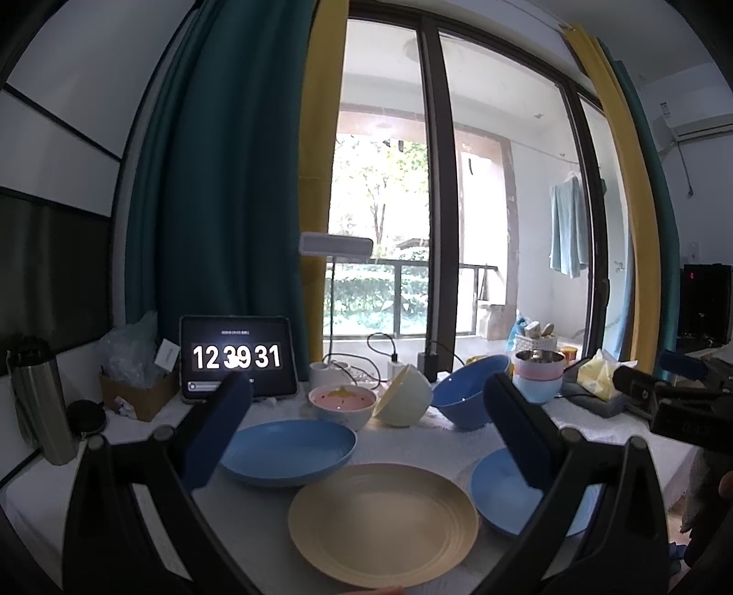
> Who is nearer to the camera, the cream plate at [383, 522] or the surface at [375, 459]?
The cream plate at [383, 522]
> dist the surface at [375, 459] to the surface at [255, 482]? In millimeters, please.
185 mm
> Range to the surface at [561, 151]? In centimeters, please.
205.7 cm
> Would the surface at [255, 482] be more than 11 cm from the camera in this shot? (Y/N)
Y
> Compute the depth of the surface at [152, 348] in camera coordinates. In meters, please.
0.398 m
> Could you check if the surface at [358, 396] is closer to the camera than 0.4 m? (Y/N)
N
